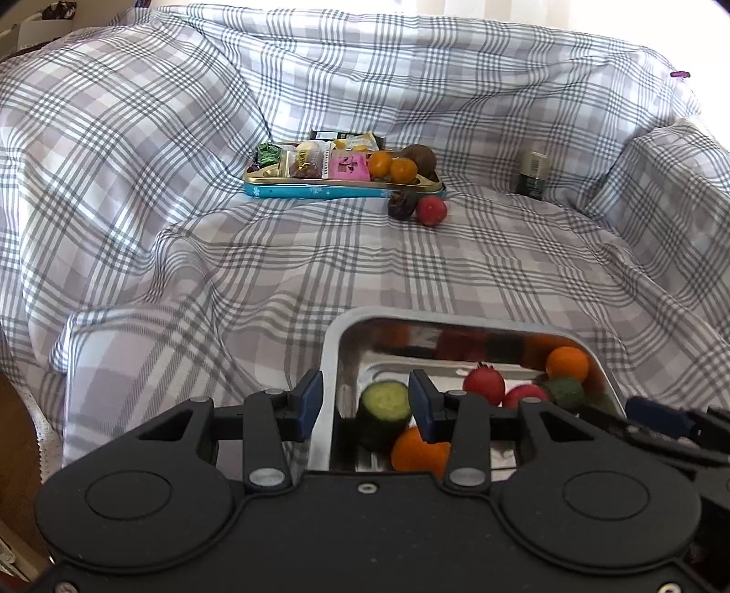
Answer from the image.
Image question: is the orange located at (x=411, y=449) up or down from the red fruit located at (x=431, y=211)? -> down
is the red fruit located at (x=431, y=211) narrow enough for a gripper opening of 8 cm? -> yes
Horizontal direction for moving the blue tin located at (x=320, y=189) to the small jar? (left/right) -> right
If the blue tin located at (x=320, y=189) marks the destination, how far should the orange located at (x=411, y=449) travel left/right, up/down and forward/back as the camera sees it? I need it in cm. A rough figure will do. -> 9 cm left, 24 cm up and 28 cm forward
Quick one: in the image, is the small jar right of the dark fruit located at (x=402, y=205) or left of it? -> right
In this wrist-camera shot, is the red fruit located at (x=431, y=211) to the right or the left of the blue tin located at (x=320, y=189)? -> right
Okay, so there's the red fruit located at (x=431, y=211). Is the metal tray located at (x=330, y=361) closer to the camera than that, or farther? -> closer
